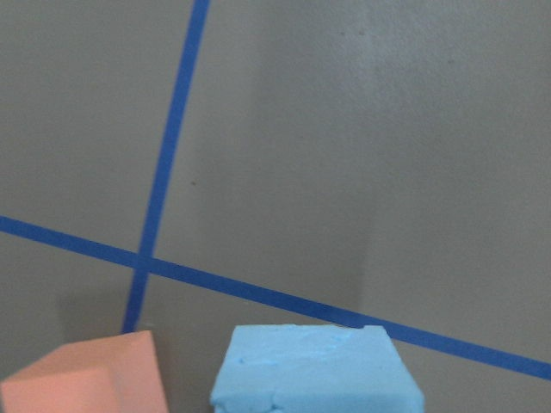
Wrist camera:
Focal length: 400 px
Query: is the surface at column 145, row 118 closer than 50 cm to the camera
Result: yes
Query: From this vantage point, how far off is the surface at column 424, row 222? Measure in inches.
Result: Somewhere near 9.9 in.
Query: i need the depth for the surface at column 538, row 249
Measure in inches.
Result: About 9.7 in.
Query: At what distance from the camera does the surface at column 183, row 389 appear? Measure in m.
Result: Depth: 0.264 m.
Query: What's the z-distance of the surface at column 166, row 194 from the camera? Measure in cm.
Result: 26.2 cm from the camera.
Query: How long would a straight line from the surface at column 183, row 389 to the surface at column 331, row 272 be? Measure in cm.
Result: ~12.6 cm
